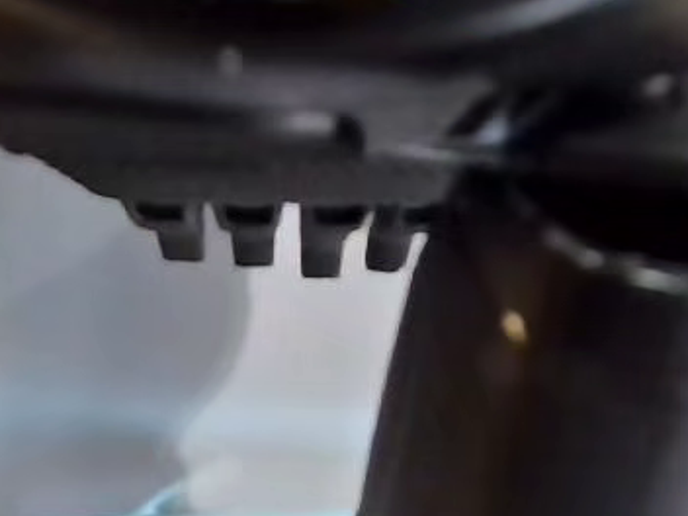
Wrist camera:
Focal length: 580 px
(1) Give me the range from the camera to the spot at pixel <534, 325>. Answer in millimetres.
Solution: 49 mm
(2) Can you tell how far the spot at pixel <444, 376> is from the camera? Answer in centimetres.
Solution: 5.8 cm
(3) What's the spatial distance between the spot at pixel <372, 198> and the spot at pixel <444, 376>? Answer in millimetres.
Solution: 24 mm
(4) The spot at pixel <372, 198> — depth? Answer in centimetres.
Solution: 7.1 cm
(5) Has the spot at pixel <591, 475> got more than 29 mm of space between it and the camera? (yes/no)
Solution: Yes
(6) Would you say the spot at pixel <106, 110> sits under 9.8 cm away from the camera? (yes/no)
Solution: Yes
